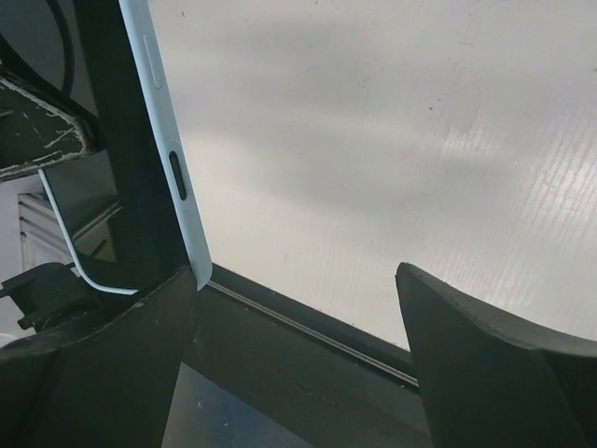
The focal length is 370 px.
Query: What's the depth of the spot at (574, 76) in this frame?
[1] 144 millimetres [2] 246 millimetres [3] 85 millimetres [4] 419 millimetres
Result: [2]
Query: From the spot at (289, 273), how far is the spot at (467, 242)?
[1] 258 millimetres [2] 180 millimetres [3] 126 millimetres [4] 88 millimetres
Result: [2]
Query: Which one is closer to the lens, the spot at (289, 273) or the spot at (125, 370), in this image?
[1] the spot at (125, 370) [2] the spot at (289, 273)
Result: [1]
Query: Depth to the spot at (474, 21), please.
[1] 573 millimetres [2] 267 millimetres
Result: [2]
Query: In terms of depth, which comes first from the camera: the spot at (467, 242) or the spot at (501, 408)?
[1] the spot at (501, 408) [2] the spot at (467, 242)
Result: [1]
